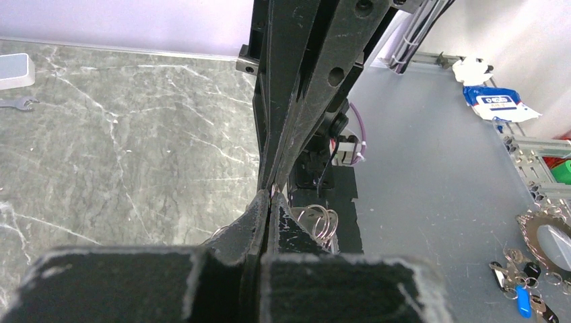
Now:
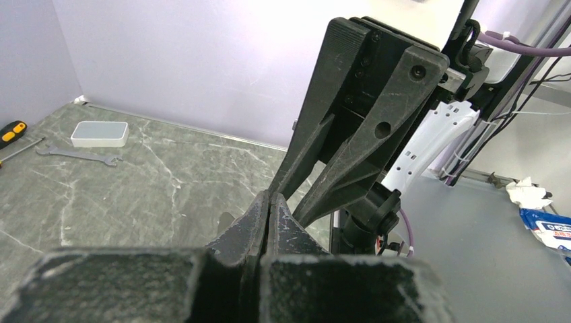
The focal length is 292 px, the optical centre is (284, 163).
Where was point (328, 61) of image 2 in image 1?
moved
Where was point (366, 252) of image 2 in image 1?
[321, 155]
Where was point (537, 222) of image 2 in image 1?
[477, 97]
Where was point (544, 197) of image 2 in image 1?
[486, 71]
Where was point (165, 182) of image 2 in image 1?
[98, 119]
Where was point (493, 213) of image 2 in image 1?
[439, 95]
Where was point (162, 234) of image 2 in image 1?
[111, 175]
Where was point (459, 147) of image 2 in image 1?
[408, 30]
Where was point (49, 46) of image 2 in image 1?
out of view
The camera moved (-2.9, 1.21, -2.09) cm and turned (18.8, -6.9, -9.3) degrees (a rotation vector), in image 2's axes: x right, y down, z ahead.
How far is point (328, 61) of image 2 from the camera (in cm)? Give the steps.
In image 1: it moved, so can't triangulate
Depth by eye ≈ 15.9 cm
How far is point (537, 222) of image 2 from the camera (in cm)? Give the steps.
In image 1: (477, 97)
Lens distortion: small
Corrected for the turn = (477, 97) rotated by (-18.8, 6.9, 9.3) degrees = (533, 230)
Parallax in y = 230 - 222 = 8 px, too small to triangulate
Depth by eye ≈ 66.8 cm
